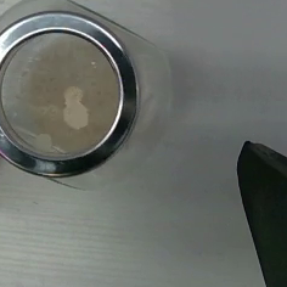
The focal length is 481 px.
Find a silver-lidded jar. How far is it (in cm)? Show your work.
Pixel: (69, 95)
Edge pixels: (29, 172), (106, 19)
Span in the image = √((106 − 29)² + (172 − 19)²) = 171 px
True span ≈ 7.1 cm
Distance = focal length × true span / span in the image = 481 × 7.1 / 171 = 20.0 cm
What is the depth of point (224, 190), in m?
0.295
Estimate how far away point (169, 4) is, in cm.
29.7
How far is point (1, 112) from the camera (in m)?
0.200
